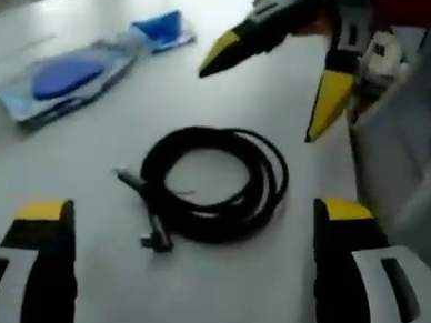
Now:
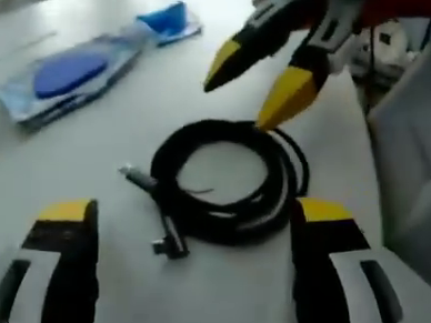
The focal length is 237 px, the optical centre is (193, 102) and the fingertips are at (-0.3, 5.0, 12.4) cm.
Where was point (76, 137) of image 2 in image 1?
[72, 138]
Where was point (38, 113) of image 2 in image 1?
[36, 114]
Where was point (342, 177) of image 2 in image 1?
[322, 181]
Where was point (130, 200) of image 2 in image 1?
[120, 198]
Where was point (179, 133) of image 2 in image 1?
[167, 139]
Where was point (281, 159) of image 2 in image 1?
[262, 164]
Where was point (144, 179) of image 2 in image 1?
[134, 179]
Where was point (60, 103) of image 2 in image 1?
[57, 105]
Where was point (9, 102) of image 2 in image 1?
[8, 102]
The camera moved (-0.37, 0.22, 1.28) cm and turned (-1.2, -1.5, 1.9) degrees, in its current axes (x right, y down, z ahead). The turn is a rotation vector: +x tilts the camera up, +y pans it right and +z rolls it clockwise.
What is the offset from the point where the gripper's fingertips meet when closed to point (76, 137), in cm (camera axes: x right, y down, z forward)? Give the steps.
Match in image 1: (72, 138)
Lens distortion: too large to triangulate
Depth by eye ≈ 18.4 cm
Right of the camera ≈ -10.1 cm
Down from the camera ≈ 3.0 cm
Offset = (right, down, depth) − fingertips = (-10.1, 3.0, 18.4) − (-0.3, 5.0, 12.4) = (-9.8, -2.0, 6.0) cm
Would the fingertips close on that exact spot? no
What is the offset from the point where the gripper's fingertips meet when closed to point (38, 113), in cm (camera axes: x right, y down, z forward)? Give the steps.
Match in image 1: (36, 114)
Lens distortion: too large to triangulate
Depth by eye ≈ 18.6 cm
Right of the camera ≈ -14.5 cm
Down from the camera ≈ 1.0 cm
Offset = (right, down, depth) − fingertips = (-14.5, 1.0, 18.6) − (-0.3, 5.0, 12.4) = (-14.2, -4.0, 6.2) cm
Would the fingertips close on that exact spot? no
